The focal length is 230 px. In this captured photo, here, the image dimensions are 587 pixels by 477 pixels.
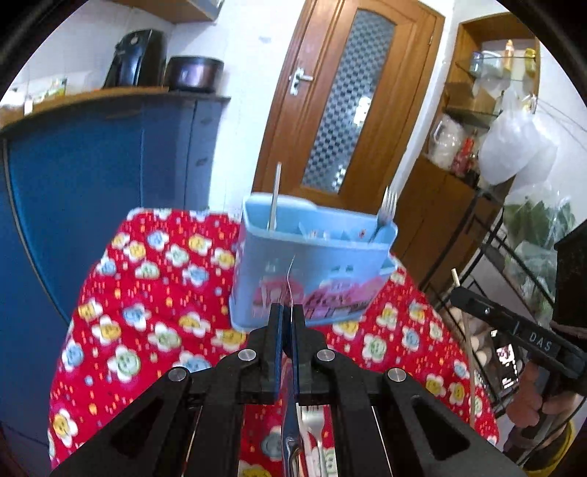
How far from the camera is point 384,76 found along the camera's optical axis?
3.134 ft

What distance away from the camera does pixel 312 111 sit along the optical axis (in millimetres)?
1126

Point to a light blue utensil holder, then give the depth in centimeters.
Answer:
[312, 264], 20.5 centimeters

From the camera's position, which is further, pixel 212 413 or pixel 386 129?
pixel 386 129

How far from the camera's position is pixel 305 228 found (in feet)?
0.838

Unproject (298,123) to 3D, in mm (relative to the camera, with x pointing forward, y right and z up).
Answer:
(1172, 55, 746)

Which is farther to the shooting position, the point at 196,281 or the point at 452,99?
the point at 452,99

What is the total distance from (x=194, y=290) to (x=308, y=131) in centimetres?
121.5

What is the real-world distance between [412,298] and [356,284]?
224 millimetres

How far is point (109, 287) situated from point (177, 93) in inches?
28.49

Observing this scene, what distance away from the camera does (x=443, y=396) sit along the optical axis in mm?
209

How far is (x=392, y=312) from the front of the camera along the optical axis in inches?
13.34

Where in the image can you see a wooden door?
[349,103]

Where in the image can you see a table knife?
(291, 435)

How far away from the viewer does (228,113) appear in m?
1.159

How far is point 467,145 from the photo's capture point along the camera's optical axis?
747 millimetres

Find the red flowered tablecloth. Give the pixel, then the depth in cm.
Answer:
[154, 279], 27.3 cm

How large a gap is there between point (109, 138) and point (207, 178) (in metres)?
0.977

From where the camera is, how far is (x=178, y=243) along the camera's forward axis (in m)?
0.342

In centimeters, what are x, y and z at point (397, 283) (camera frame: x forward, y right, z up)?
(41.0, 21.5, -6.2)

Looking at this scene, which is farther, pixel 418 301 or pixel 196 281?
pixel 418 301
